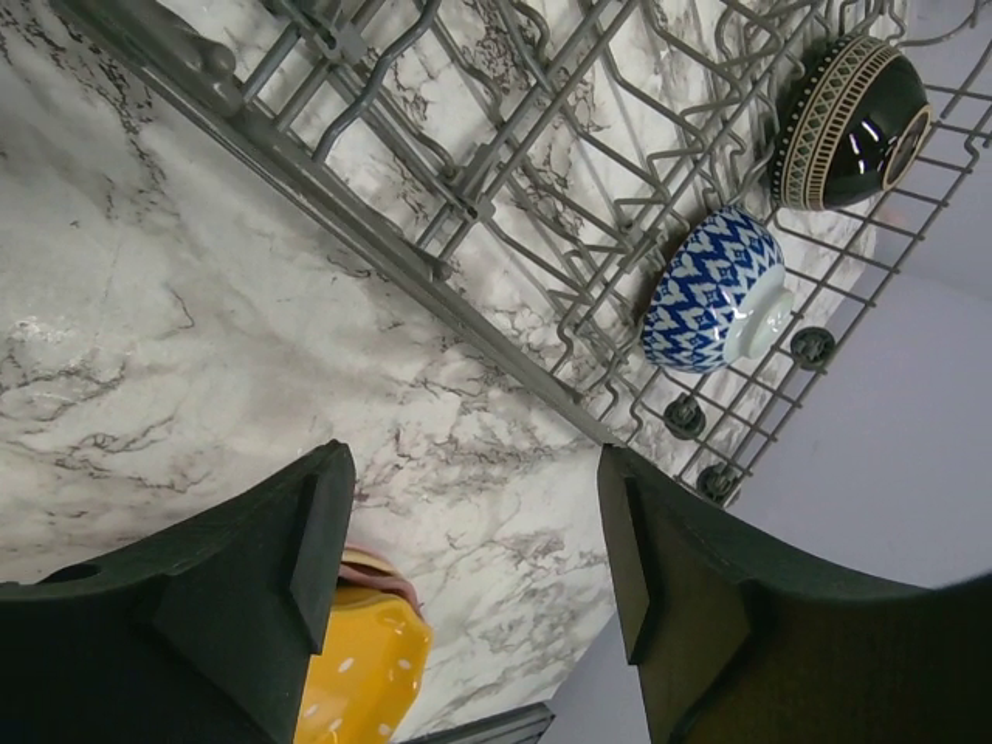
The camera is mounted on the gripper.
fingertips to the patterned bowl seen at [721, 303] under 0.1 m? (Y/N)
N.

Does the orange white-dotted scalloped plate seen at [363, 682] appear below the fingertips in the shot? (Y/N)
Y.

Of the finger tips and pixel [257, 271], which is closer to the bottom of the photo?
The finger tips.

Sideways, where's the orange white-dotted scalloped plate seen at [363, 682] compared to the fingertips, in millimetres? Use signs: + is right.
-62

